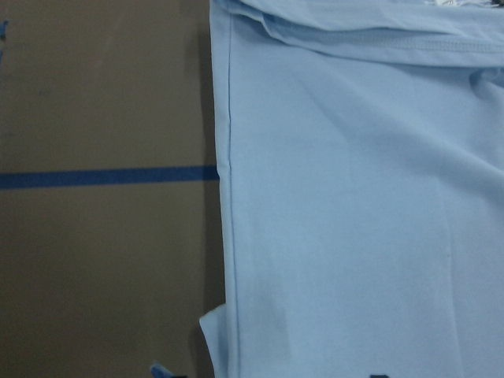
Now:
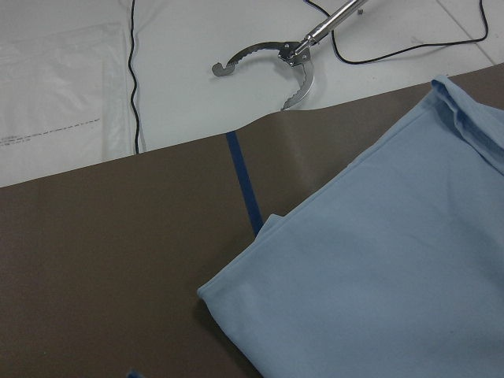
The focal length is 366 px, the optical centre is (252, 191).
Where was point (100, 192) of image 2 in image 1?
out of view
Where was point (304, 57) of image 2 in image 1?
out of view
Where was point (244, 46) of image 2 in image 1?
out of view
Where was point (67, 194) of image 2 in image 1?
out of view
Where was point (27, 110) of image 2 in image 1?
out of view
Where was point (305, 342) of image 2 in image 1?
out of view
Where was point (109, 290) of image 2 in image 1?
out of view
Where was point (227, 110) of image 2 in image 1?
out of view
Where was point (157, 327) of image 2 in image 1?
out of view
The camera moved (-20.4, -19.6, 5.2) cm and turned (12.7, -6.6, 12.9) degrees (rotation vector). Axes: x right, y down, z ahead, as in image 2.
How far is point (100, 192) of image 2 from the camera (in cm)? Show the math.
Match in image 1: out of view, so can't triangulate
Depth ≈ 34.5 cm
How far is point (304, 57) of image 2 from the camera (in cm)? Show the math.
Match in image 1: out of view, so can't triangulate
Depth ≈ 54.1 cm
